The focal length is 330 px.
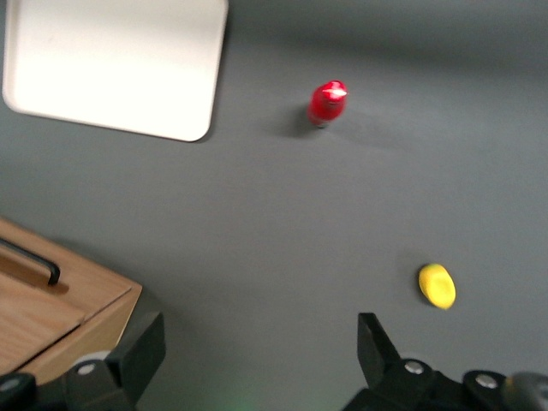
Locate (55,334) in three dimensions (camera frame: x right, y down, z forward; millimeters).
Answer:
(-274, 158, 402)

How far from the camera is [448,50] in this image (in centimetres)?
57.7

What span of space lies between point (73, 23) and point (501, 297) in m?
0.944

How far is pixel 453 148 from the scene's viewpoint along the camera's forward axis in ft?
1.958

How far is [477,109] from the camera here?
58.7 cm

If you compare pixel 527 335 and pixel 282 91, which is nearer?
pixel 282 91

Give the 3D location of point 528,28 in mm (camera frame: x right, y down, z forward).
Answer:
(435, -308, 569)

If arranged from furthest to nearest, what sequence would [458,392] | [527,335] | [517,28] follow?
[527,335], [517,28], [458,392]

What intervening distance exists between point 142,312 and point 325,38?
2.041ft

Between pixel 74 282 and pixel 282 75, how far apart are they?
0.502 metres

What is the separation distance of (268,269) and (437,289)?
30.8 cm

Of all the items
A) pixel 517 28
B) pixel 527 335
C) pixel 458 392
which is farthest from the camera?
pixel 527 335

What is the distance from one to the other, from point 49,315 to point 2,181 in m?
0.357

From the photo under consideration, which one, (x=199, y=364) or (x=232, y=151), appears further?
(x=199, y=364)

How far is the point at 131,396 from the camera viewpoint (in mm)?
114

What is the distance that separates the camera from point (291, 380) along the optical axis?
659 mm

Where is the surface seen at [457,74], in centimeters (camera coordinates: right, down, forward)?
(31.9, -23.3, 58.1)

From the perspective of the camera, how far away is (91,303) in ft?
1.667

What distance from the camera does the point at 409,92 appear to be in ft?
1.926

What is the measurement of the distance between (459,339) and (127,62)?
2.682ft

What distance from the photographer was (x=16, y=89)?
23.74 inches

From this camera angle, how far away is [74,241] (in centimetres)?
63.6

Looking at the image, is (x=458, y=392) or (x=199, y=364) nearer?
(x=458, y=392)
